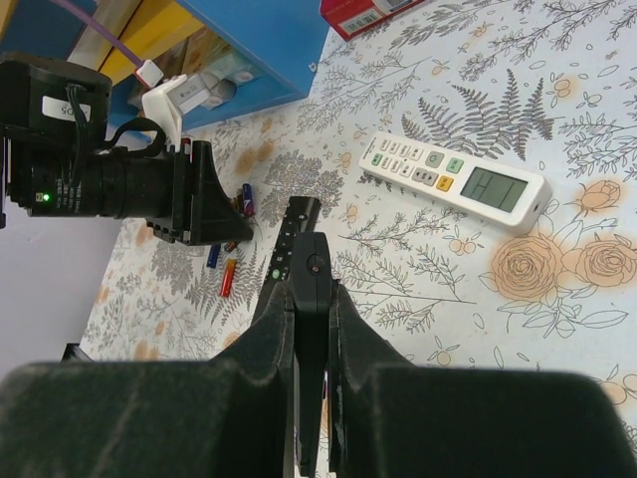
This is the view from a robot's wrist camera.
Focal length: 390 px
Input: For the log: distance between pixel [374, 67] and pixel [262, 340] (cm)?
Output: 36.1 centimetres
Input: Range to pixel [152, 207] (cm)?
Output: 35.5 centimetres
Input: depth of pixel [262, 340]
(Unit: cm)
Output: 9.3 centimetres
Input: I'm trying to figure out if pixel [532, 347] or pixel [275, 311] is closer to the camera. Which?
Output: pixel [275, 311]
